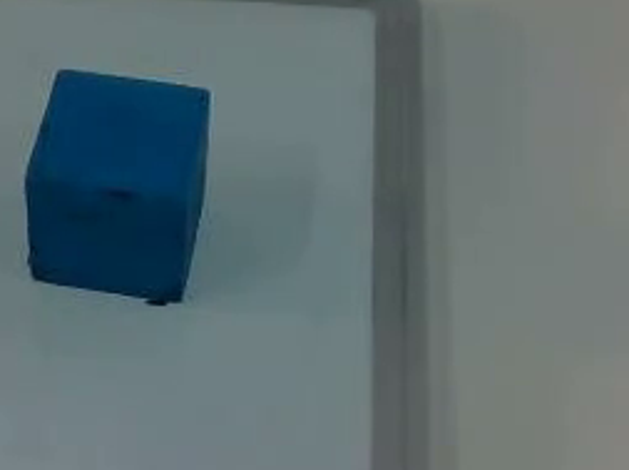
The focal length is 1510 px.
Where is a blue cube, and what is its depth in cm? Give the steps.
Location: (118, 182)
Edge pixels: (98, 290), (133, 79)
Size in the image = √((133 − 98)² + (290 − 79)²) = 214 px
Real size ≈ 6.7 cm
Distance = focal length × real size / size in the image = 1510 × 6.7 / 214 = 47.3 cm
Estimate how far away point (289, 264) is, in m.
0.491
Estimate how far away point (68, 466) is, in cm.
44.0
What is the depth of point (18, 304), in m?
0.483
